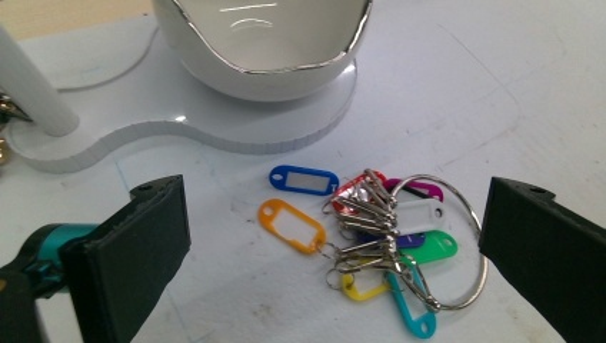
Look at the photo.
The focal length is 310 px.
Give the depth of point (96, 207) relative to the camera.
(a) 19 cm (b) 9 cm

a

At what distance from the camera does point (233, 162) appear?
(a) 22 cm (b) 52 cm (c) 34 cm

a

Estimate the camera's range to point (345, 202).
(a) 11 cm (b) 20 cm

b

